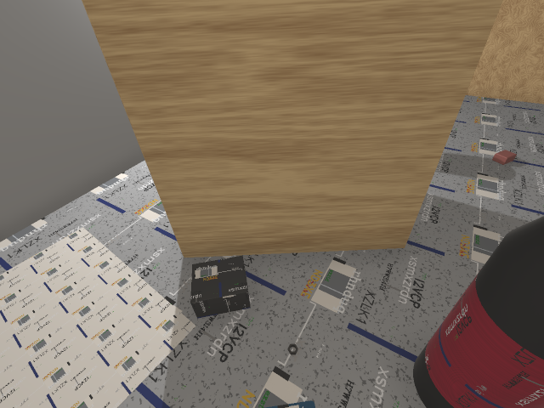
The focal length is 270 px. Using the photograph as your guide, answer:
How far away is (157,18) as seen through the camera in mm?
220

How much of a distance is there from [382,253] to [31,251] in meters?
0.549

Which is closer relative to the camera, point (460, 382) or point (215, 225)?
point (460, 382)

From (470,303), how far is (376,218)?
18.4cm

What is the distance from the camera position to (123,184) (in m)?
0.569

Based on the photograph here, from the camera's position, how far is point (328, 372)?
0.931 ft

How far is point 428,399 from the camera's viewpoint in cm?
25.0

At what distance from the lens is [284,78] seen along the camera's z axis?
0.251 metres

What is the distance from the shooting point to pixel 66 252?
1.409 ft

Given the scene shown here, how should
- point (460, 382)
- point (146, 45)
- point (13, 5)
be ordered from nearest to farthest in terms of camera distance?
point (460, 382), point (146, 45), point (13, 5)

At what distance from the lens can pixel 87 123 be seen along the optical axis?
51.5 cm

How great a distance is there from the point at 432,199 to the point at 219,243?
0.379 metres

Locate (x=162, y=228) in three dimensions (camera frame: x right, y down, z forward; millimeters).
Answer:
(-185, 41, 463)

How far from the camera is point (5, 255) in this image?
0.432m

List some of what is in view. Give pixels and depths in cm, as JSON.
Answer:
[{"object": "block", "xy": [504, 157], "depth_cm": 55.2}, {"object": "box", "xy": [219, 286], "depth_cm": 32.6}]

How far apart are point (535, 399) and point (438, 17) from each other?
0.282 meters

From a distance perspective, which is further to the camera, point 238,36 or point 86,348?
point 86,348

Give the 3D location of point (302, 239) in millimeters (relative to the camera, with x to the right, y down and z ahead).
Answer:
(43, 50, 389)
